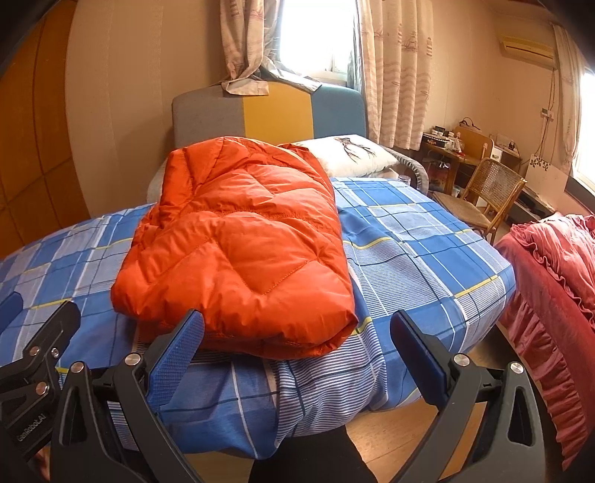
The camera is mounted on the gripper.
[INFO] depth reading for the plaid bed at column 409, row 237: 44.1 cm
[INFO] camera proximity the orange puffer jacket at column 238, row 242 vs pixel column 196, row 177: the orange puffer jacket at column 238, row 242
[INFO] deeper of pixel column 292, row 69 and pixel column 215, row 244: pixel column 292, row 69
